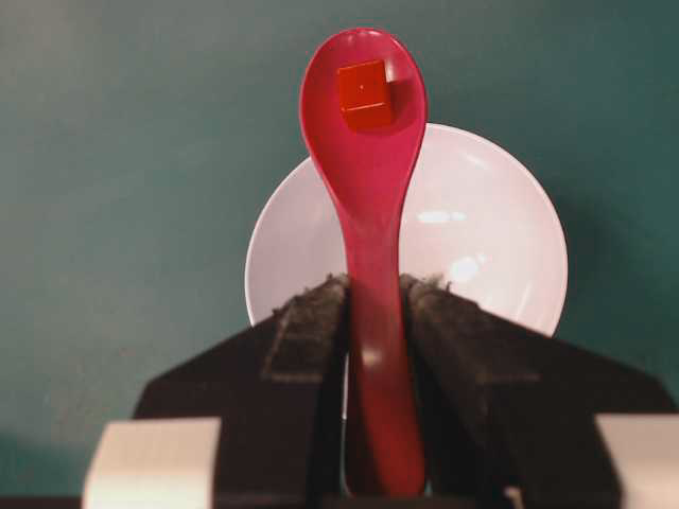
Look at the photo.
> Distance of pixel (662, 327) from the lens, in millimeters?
352 mm.
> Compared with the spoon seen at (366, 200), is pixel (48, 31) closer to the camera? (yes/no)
No.
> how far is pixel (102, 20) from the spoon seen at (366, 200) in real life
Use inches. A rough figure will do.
17 in.
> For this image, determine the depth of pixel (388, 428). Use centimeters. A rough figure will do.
14 cm.
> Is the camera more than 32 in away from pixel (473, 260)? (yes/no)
No.
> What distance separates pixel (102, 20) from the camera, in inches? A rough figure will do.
20 in.
